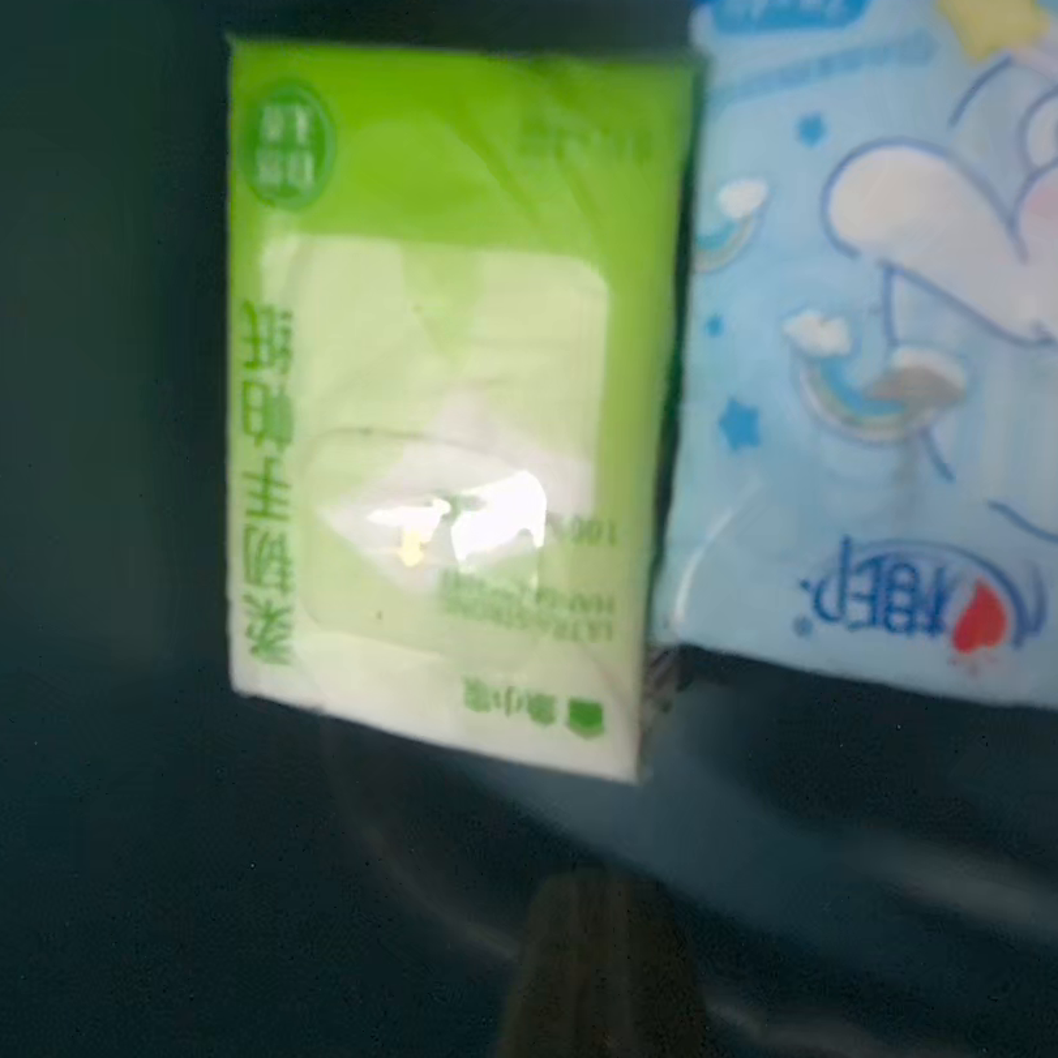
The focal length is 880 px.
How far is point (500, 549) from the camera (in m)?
0.091
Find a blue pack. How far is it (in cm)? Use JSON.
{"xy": [998, 47], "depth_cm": 7.5}
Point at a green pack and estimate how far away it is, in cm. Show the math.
Position in the image: (450, 195)
Edges: (422, 738), (463, 54)
Size in the image = √((463 - 422)² + (738 - 54)²) = 685 px
Actual size ≈ 6.7 cm
Distance from the camera = focal length × actual size / size in the image = 880 × 6.7 / 685 = 8.6 cm
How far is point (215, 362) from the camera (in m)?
0.106
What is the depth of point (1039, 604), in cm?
7.9
